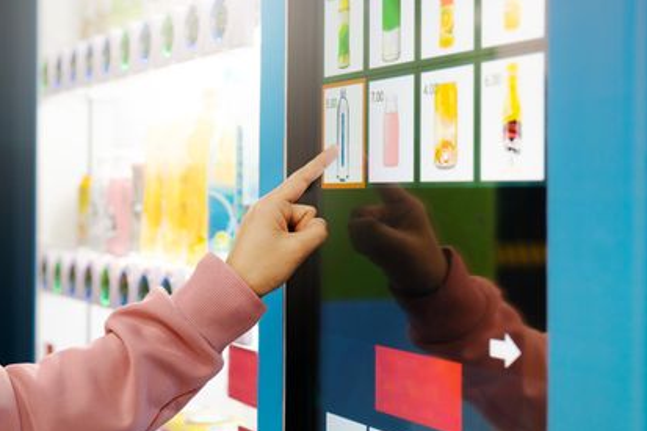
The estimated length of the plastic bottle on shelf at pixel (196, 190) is 0.21 m.
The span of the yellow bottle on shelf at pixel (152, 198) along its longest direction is 0.18 m.
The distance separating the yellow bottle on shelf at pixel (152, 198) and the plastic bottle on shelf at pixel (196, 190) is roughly 0.13 m.
